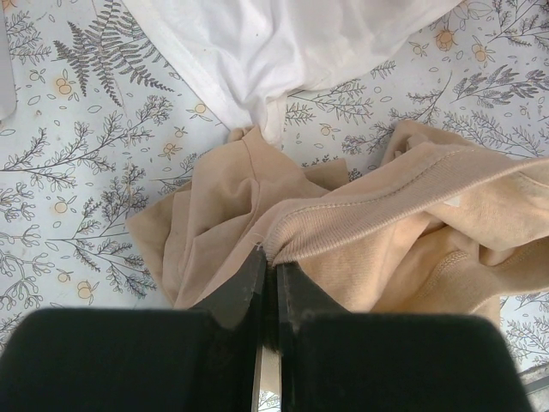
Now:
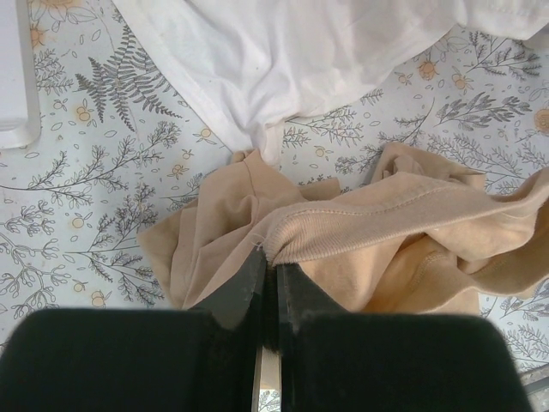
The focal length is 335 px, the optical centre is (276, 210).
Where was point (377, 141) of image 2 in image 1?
[389, 118]
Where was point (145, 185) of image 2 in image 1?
[134, 166]
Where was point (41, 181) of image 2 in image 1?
[19, 161]
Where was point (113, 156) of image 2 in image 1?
[98, 134]
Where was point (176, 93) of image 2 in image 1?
[167, 64]
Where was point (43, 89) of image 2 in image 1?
[17, 58]
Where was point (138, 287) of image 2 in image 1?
[128, 277]
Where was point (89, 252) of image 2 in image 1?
[74, 239]
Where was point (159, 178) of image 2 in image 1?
[149, 159]
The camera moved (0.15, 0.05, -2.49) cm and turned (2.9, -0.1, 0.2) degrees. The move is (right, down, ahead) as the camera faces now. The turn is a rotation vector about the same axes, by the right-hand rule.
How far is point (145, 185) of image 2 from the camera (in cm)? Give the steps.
Match in image 1: (134, 166)
Lens distortion: small
Without the rotation = (134, 166) rotated by (-2.9, 0.1, -0.2) degrees = (135, 184)
Parallax in x = 135 − 145 = -10 px
Pixels from centre = 135 − 276 = -141 px
Depth = (focal length × move right − pixels from centre × move ahead) ÷ parallax = (335 × 0.15 − (-141) × (-2.49)) ÷ (-10) = (50.25 − 351.09) ÷ (-10) = -300.84 ÷ (-10) = 30.1 cm
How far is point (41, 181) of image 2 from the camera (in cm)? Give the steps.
Match in image 1: (19, 161)
Lens distortion: small
Without the rotation = (19, 161) rotated by (-2.9, 0.1, -0.2) degrees = (21, 179)
Parallax in x = 21 − 41 = -20 px
Pixels from centre = 21 − 276 = -255 px
Depth = (focal length × move right − pixels from centre × move ahead) ÷ parallax = (335 × 0.15 − (-255) × (-2.49)) ÷ (-20) = (50.25 − 634.95) ÷ (-20) = -584.7 ÷ (-20) = 29.2 cm
